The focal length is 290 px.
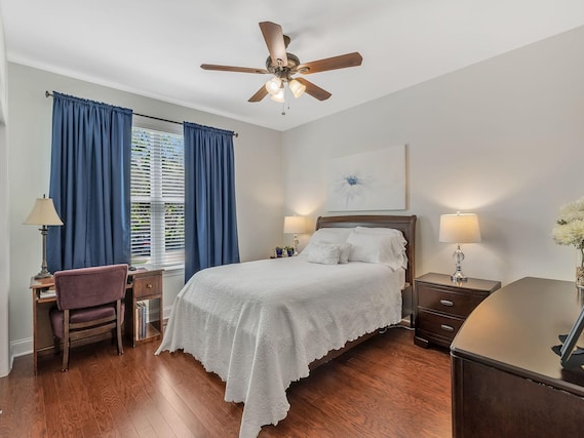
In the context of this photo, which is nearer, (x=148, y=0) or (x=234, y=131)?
(x=148, y=0)

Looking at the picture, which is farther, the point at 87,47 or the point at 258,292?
the point at 87,47

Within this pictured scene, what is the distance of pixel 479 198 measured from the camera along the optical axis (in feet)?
9.23

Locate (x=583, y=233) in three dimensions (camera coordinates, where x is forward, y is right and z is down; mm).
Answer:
(1493, 1533, 75)

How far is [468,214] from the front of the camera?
8.70 ft

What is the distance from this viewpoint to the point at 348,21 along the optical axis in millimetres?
2199

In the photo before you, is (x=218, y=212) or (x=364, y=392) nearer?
(x=364, y=392)

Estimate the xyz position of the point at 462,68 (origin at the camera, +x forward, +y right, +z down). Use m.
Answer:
(2.90, 1.72, -1.52)

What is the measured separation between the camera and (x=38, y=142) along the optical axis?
2868mm

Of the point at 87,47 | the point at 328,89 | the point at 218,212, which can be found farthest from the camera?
the point at 218,212

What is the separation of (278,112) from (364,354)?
324cm

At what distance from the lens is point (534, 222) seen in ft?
8.17

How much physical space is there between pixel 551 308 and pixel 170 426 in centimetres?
220

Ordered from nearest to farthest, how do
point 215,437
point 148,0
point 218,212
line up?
point 215,437 → point 148,0 → point 218,212

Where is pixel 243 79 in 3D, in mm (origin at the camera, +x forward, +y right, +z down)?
(3138, -512, -1495)

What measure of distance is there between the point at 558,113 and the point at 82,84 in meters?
4.51

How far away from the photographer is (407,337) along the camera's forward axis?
303 centimetres

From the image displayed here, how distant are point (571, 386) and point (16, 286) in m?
3.83

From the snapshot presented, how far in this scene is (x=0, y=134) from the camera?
7.97 feet

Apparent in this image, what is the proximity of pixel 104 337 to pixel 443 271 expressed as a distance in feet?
12.0

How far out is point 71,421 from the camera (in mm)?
1870

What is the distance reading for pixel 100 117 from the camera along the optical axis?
3133mm

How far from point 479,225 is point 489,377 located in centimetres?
237
